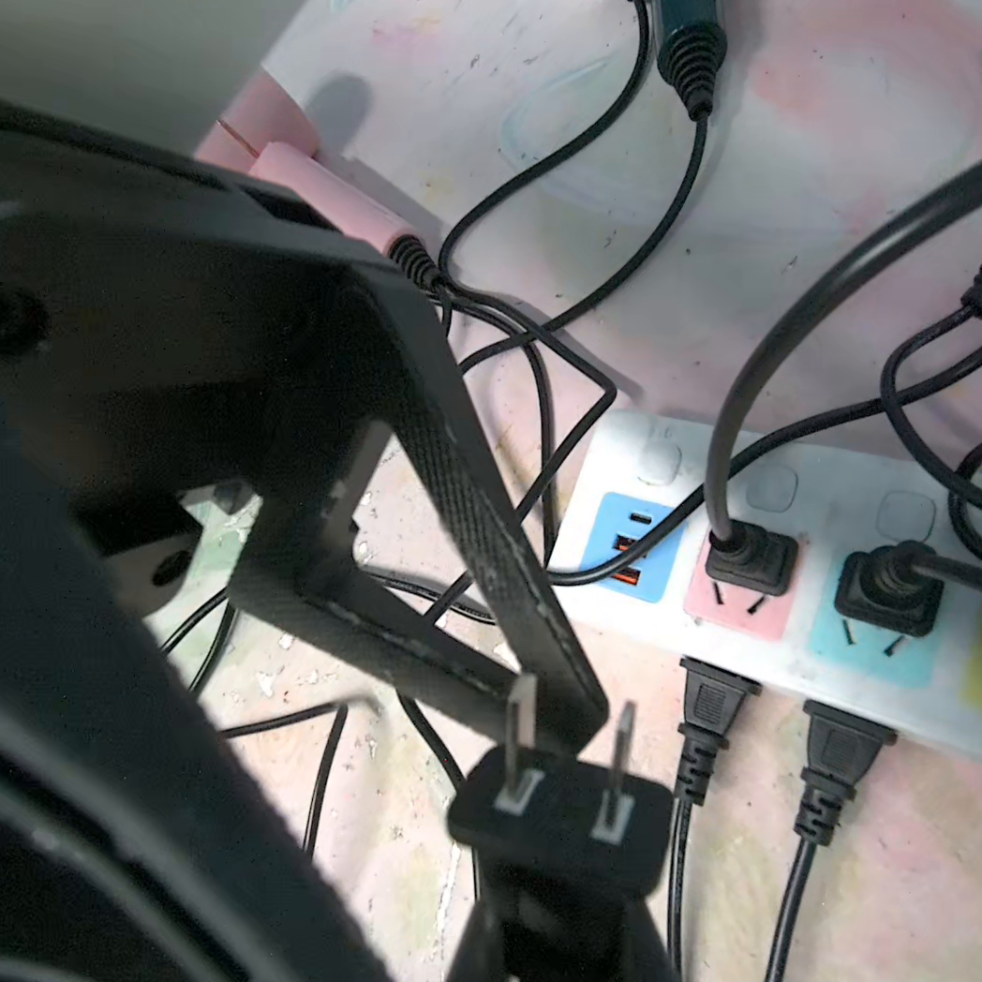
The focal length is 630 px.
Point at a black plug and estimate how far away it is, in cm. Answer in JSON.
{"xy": [847, 737], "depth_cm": 19.7}
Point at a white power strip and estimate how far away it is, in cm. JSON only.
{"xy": [959, 706], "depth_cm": 18.2}
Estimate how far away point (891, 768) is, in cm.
21.0
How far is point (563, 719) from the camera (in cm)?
12.3
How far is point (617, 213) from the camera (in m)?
0.318
